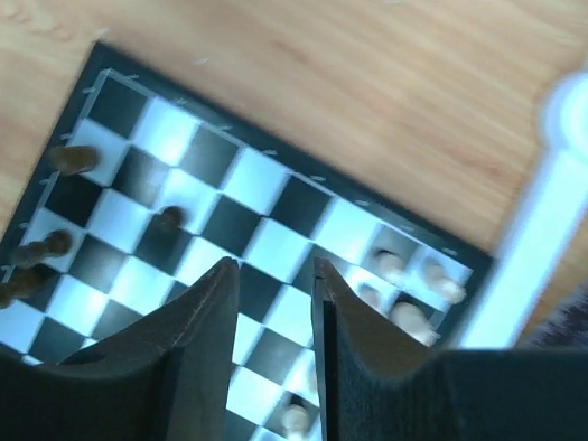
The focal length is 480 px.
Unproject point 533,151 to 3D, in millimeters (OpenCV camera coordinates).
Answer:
(154, -45, 308)

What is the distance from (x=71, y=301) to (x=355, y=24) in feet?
0.83

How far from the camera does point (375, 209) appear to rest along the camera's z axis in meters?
0.30

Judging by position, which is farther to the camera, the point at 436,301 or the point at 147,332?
the point at 436,301

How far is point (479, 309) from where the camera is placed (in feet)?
1.01

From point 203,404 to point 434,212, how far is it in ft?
0.82

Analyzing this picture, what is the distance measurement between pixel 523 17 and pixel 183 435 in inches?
12.39

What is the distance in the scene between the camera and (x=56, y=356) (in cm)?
31.7

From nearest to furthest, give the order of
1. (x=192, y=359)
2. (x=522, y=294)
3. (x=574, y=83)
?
1. (x=192, y=359)
2. (x=574, y=83)
3. (x=522, y=294)

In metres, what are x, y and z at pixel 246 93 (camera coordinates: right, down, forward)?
(-0.030, -0.081, 0.304)

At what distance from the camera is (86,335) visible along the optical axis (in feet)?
1.03

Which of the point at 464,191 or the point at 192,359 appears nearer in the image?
the point at 192,359

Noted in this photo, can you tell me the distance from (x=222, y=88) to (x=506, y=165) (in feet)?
0.62

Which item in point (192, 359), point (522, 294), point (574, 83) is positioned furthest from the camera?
point (522, 294)

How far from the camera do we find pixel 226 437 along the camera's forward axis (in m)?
0.33

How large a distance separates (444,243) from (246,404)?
6.53 inches

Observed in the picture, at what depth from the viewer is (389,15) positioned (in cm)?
29.5

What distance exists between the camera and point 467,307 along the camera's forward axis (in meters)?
0.31

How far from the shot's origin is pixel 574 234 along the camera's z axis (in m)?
0.32

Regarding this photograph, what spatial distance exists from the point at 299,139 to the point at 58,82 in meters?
0.16

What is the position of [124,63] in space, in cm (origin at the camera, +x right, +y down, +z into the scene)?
(-10.2, -9.5, 28.7)

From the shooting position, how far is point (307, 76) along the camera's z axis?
0.990 feet

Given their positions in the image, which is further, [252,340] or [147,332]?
[252,340]
